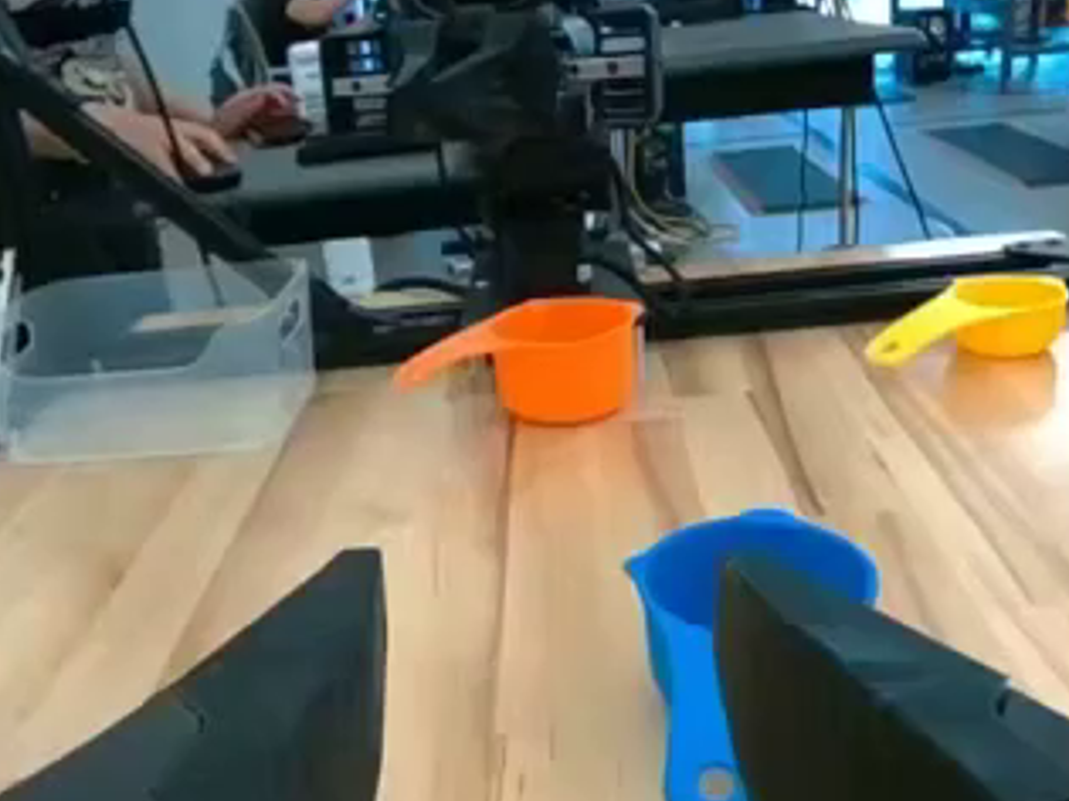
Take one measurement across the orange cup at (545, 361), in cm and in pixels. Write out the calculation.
True size: about 13.1 cm
Opposite edges: (412, 361), (639, 361)
Apparent size = 639 - 412 = 227 px
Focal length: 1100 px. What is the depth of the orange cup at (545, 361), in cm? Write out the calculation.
Distance from the camera = focal length * true size / apparent size = 1100 * 13.1 / 227 = 63.5 cm
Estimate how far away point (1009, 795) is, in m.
0.061
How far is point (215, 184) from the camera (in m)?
1.120
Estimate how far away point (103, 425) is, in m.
0.671
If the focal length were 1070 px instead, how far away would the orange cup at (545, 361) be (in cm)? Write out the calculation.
Distance from the camera = focal length * true size / apparent size = 1070 * 13.1 / 227 = 61.7 cm
